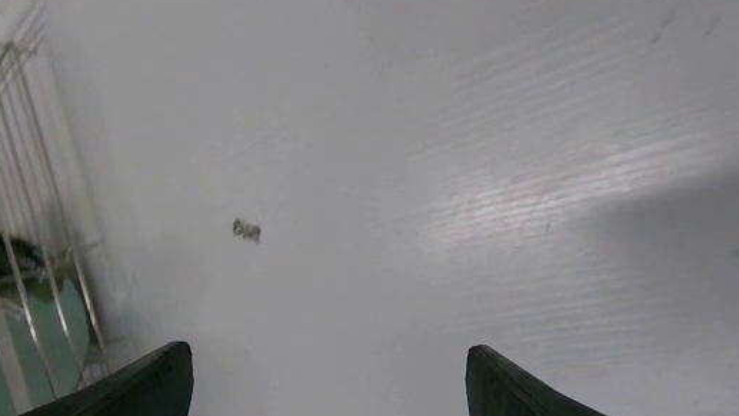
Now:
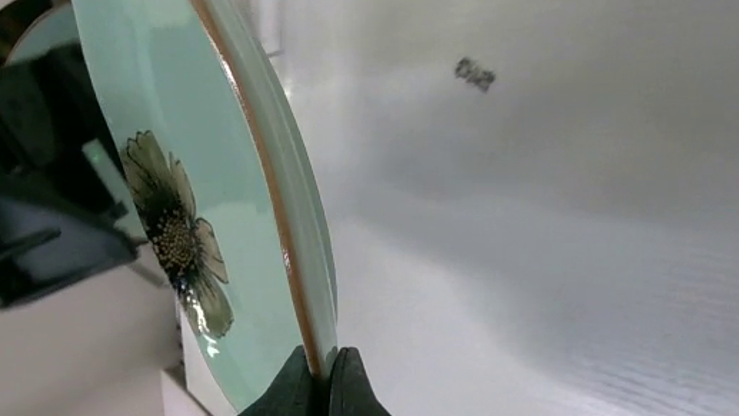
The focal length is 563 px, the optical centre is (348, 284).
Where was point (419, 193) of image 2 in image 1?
[238, 332]
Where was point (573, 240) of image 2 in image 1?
[350, 340]
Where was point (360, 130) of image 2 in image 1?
[181, 292]
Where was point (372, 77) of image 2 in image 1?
[177, 248]
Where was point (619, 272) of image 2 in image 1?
[386, 355]
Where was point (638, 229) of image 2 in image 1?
[385, 319]
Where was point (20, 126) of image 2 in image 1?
out of view
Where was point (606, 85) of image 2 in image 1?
[330, 221]
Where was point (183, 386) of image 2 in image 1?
out of view
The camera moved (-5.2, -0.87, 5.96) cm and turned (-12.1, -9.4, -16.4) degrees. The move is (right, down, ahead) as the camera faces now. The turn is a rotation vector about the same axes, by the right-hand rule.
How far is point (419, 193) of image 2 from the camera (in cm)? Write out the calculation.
In image 1: (238, 332)
Lens distortion: small
Without the rotation = (238, 332) rotated by (12.1, 9.4, 16.4) degrees = (338, 194)
Shift in x = 338 - 419 = -81 px
Pixels from centre = 338 - 348 = -10 px
Depth = (focal length * move right - pixels from centre * move ahead) / shift = (563 * (-5.2) - (-10) * 5.96) / (-81) = (-2927.6 - (-59.6)) / (-81) = -2868 / (-81) = 35.4 cm
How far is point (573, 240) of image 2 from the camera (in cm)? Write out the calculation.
In image 1: (350, 340)
Lens distortion: small
Without the rotation = (350, 340) rotated by (12.1, 9.4, 16.4) degrees = (443, 234)
Shift in x = 443 - 573 = -130 px
Pixels from centre = 443 - 348 = 95 px
Depth = (focal length * move right - pixels from centre * move ahead) / shift = (563 * (-5.2) - 95 * 5.96) / (-130) = (-2927.6 - 566.2) / (-130) = -3493.8 / (-130) = 26.9 cm
